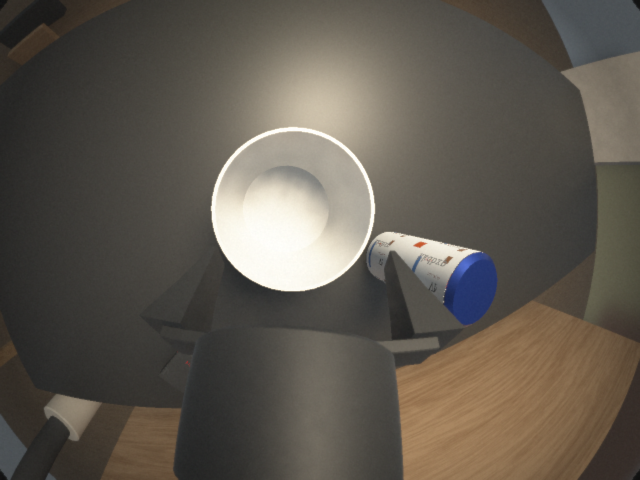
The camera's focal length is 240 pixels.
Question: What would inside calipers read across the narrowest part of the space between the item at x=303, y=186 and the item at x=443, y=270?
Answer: Roughly 40 mm

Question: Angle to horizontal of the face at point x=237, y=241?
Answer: Roughly 82°

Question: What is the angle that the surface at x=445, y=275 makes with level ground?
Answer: Roughly 89°

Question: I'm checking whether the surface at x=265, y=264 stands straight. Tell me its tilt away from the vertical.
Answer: Roughly 8°

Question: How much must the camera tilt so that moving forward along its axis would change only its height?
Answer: Roughly 15°

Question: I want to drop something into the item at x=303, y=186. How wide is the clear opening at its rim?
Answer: Roughly 103 mm

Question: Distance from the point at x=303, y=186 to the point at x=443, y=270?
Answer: Roughly 145 mm

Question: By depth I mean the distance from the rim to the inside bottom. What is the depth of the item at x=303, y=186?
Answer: Roughly 75 mm

